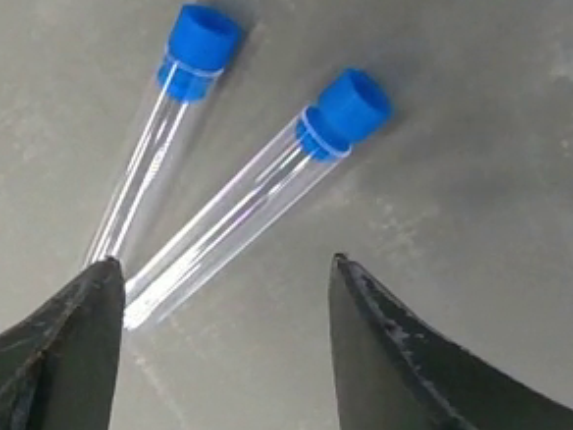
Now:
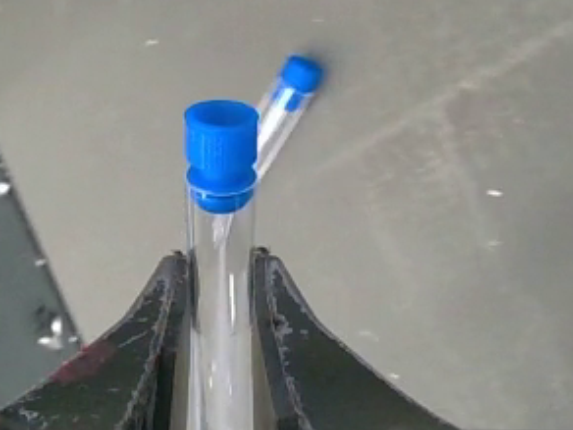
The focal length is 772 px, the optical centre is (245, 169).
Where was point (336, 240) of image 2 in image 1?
hidden
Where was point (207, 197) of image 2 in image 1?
moved
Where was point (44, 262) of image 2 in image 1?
out of view
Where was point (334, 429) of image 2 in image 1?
on the gripper
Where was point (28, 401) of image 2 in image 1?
on the gripper
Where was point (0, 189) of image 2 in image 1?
out of view
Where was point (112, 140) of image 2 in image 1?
out of view
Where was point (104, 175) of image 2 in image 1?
out of view
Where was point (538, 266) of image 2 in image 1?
out of view
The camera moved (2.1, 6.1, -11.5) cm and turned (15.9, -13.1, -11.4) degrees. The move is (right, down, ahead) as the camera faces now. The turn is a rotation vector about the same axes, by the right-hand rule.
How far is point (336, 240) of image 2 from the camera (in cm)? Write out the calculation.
Same point in image 1: hidden, so can't triangulate
Depth by eye: about 27.0 cm
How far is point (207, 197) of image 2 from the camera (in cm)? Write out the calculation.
Same point in image 1: it moved, so can't triangulate
Depth by eye: about 12.9 cm
